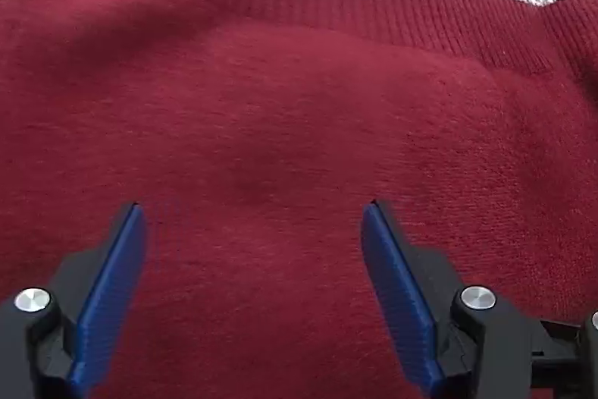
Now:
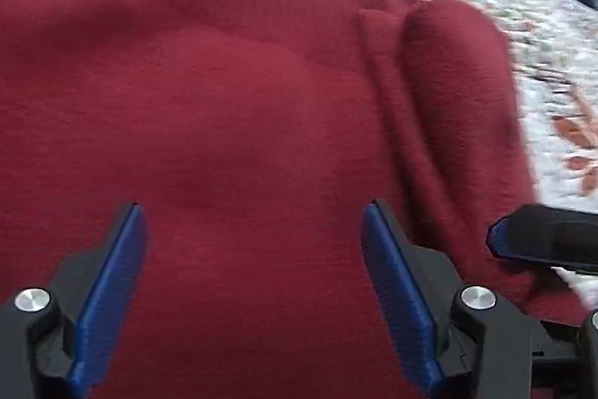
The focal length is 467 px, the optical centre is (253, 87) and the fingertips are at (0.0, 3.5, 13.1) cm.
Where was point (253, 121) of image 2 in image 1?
[307, 108]
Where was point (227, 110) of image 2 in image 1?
[279, 101]
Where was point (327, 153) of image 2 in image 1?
[392, 133]
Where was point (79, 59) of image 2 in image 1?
[117, 68]
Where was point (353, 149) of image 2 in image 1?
[420, 125]
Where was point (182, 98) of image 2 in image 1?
[227, 94]
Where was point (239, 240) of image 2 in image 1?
[300, 234]
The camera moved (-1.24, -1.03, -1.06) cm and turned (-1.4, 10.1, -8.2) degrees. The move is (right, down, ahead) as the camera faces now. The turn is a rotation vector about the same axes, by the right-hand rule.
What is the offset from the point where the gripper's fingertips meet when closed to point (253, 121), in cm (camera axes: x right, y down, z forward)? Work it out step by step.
Match in image 1: (307, 108)
Lens distortion: small
Without the rotation = (307, 108) rotated by (1.4, -10.1, 8.2) degrees = (222, 98)
Disparity in x = 222 − 253 = -31 px
Pixels from centre = 222 − 253 = -31 px
Depth = (focal length × move right − pixels from centre × move ahead) / disparity = (467 × (-1.24) − (-31) × (-1.06)) / (-31) = (-579.08 − 32.86) / (-31) = -611.94 / (-31) = 19.7 cm
Right of the camera = (x − centre x) × depth / focal length = (253 − 253) × 19.7 / 467 = 0.0 cm
Down from the camera = (y − centre y) × depth / focal length = (121 − 87) × 19.7 / 467 = 1.4 cm
From the fingertips = (right, down, depth) − fingertips = (0.0, 1.4, 19.7) − (0.0, 3.5, 13.1) = (0.0, -2.1, 6.6) cm
Between the fingers? no
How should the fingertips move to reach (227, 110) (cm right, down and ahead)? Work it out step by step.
Match in image 1: (279, 101)
Lens distortion: small
Without the rotation = (279, 101) rotated by (1.4, -10.1, 8.2) degrees = (195, 87)
Disparity in x = 195 − 227 = -32 px
Pixels from centre = 195 − 253 = -58 px
Depth = (focal length × move right − pixels from centre × move ahead) / disparity = (467 × (-1.24) − (-58) × (-1.06)) / (-32) = (-579.08 − 61.48) / (-32) = -640.56 / (-32) = 20.0 cm
Right of the camera = (x − centre x) × depth / focal length = (227 − 253) × 20.0 / 467 = -1.1 cm
Down from the camera = (y − centre y) × depth / focal length = (110 − 87) × 20.0 / 467 = 1.0 cm
From the fingertips = (right, down, depth) − fingertips = (-1.1, 1.0, 20.0) − (0.0, 3.5, 13.1) = (-1.1, -2.5, 6.9) cm
Between the fingers? no
